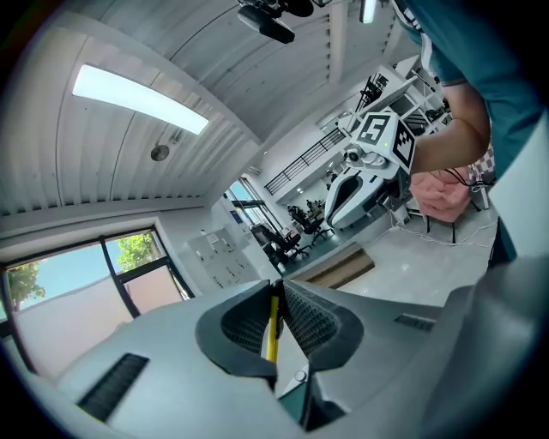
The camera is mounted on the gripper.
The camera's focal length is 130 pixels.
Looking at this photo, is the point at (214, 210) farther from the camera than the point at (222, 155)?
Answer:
Yes
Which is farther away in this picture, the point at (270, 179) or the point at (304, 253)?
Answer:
The point at (270, 179)
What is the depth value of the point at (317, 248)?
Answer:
Approx. 3.41 metres
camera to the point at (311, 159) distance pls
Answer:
Approx. 6.35 metres
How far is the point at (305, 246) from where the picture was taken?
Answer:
Approx. 3.73 metres
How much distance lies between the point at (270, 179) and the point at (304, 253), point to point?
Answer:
Approx. 4.02 metres
